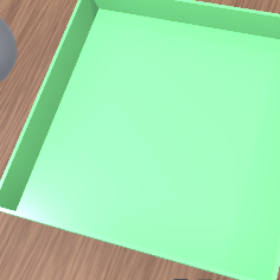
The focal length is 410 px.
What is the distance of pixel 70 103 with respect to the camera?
354 mm

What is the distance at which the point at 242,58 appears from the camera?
13.02 inches

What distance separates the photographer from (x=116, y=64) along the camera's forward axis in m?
0.358

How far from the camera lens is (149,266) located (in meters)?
0.293

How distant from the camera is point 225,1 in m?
0.358

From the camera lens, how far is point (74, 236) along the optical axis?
0.315 metres

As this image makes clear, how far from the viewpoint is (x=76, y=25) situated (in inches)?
13.98

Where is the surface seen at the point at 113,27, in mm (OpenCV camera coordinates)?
(-22, -99, 372)

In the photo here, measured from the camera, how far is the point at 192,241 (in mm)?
288

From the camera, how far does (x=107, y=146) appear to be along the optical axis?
332 mm
